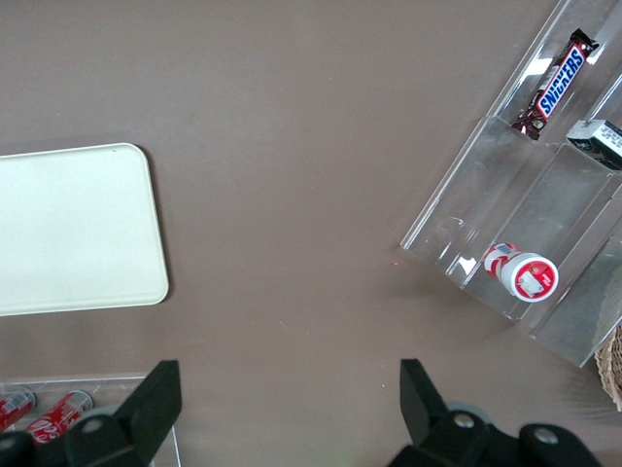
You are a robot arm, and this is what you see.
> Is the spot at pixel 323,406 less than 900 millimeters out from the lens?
Yes
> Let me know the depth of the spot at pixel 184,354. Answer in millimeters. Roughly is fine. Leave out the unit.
657
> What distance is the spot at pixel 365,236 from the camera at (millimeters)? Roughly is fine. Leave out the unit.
599
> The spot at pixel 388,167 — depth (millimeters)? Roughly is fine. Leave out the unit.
578
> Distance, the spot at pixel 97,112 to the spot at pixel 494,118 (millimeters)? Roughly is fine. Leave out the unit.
585
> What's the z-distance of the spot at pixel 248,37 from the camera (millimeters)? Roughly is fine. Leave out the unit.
557
